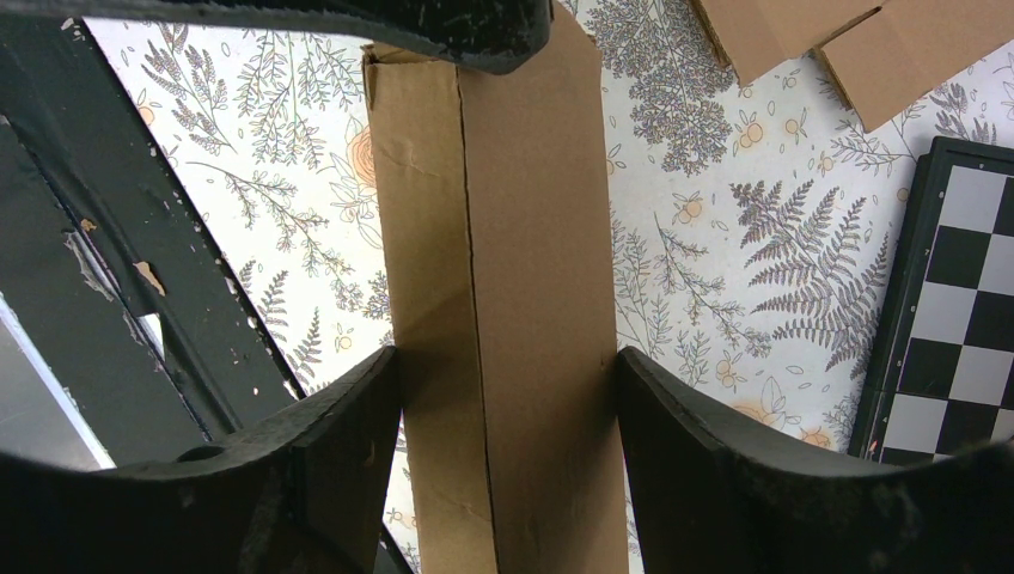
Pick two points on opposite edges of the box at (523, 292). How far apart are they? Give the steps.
True size ≈ 5.7 cm
Edges: (391, 301), (613, 287)
Apparent size = sqrt((613 - 391)^2 + (301 - 287)^2) = 222 px
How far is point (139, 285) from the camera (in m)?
0.307
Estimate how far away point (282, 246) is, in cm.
31.1
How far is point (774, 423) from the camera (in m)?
0.344
